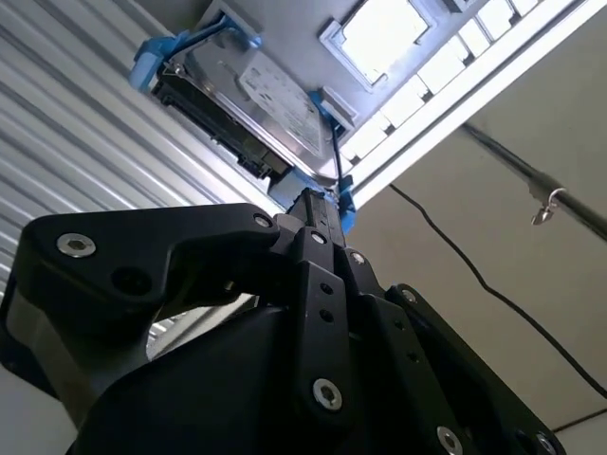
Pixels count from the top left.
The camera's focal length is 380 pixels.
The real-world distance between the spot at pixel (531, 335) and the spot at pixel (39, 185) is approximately 1844 millimetres.
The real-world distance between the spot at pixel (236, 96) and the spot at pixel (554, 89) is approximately 1200 millimetres.
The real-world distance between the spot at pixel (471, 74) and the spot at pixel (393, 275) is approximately 1217 millimetres.
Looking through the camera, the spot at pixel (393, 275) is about 1454 millimetres away.
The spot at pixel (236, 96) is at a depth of 171 millimetres.
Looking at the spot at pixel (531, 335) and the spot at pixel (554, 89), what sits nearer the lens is the spot at pixel (554, 89).
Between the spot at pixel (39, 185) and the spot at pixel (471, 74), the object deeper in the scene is the spot at pixel (39, 185).
